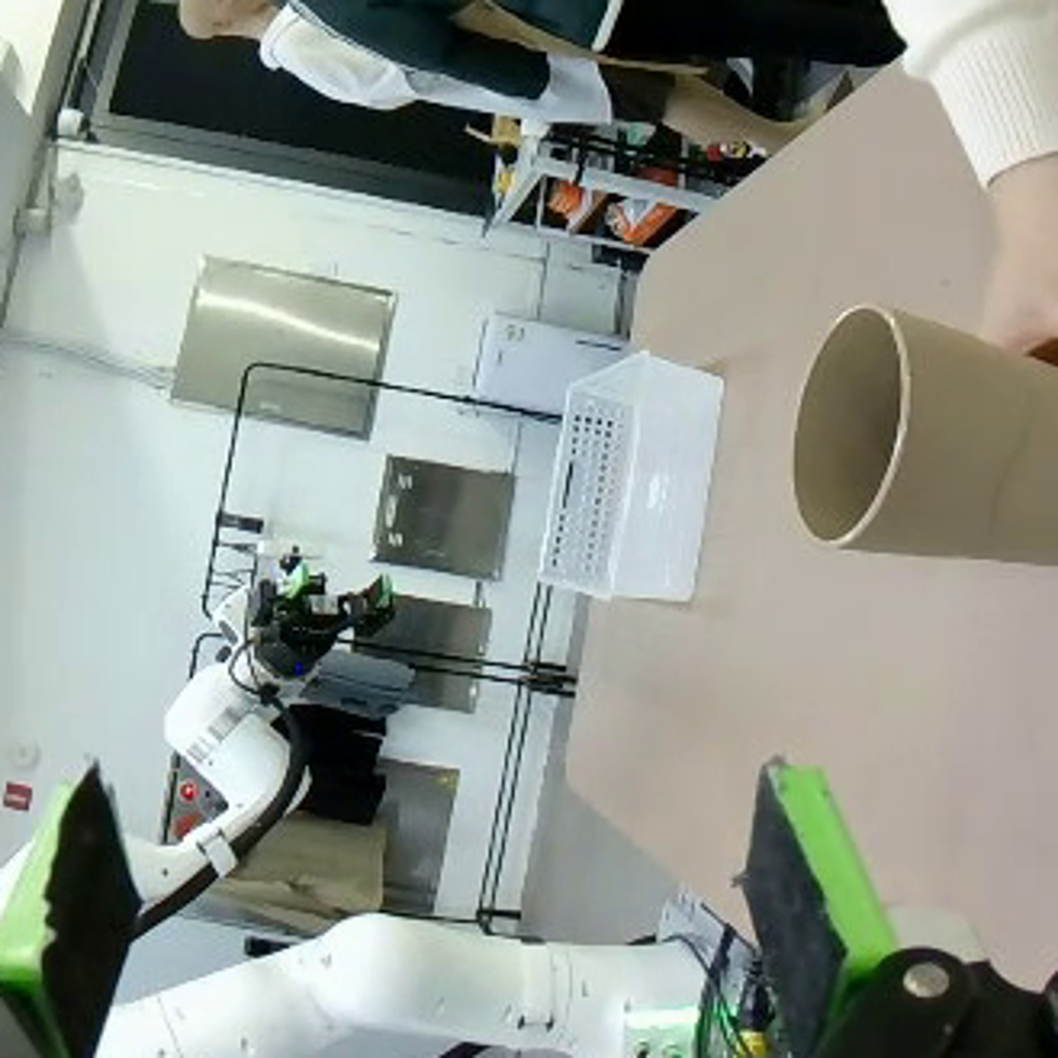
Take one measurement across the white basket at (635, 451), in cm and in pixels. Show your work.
Physical size: about 20.1 cm
Opposite edges: (614, 596), (649, 354)
Apparent size = sqrt((649 - 614)^2 + (596 - 354)^2) = 245 px
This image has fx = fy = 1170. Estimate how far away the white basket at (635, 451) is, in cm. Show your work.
Distance = focal length * physical size / apparent size = 1170 * 20.1 / 245 = 96.0 cm
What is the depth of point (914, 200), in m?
0.678
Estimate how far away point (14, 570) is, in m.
4.075
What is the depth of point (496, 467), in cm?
434.5
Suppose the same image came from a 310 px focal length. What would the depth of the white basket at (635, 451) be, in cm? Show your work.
Distance = focal length * physical size / apparent size = 310 * 20.1 / 245 = 25.4 cm
